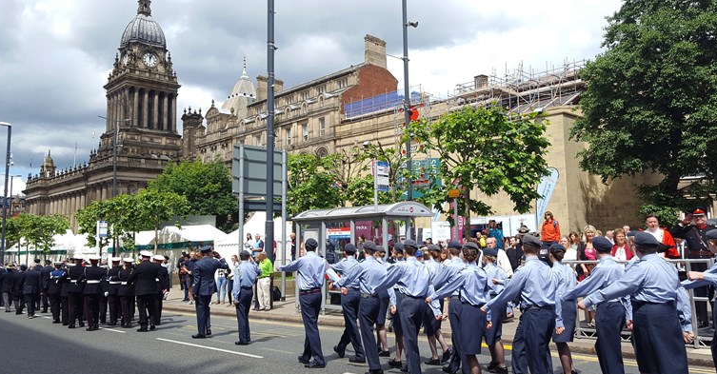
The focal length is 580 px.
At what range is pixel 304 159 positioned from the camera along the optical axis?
97.8 ft

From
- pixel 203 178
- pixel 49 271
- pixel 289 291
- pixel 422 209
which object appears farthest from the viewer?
pixel 203 178

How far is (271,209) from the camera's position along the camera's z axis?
17.3 meters

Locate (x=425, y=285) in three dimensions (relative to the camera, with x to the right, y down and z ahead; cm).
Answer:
(97, 144, 837)

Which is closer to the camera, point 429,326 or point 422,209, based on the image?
point 429,326

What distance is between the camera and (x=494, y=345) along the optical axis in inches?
338

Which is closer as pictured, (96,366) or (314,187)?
(96,366)

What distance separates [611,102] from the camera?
27.7 metres

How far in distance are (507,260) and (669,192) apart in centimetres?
1770

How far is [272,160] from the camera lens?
17224 mm

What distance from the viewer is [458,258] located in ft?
27.7

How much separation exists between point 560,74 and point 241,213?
96.9ft

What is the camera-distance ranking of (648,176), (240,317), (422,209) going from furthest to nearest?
(648,176)
(422,209)
(240,317)

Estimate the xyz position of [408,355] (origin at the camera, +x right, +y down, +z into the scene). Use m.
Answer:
(0.68, 2.30, 7.88)

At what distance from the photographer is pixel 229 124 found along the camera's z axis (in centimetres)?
7042

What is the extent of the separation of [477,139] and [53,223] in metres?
54.7

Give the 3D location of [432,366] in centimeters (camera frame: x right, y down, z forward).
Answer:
(120, 290, 930)

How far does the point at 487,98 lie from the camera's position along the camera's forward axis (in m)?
42.6

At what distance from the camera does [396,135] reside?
128ft

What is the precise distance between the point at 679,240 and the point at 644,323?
8.72 m

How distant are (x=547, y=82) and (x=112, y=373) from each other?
38.3 metres

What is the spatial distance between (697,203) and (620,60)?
25.0 ft
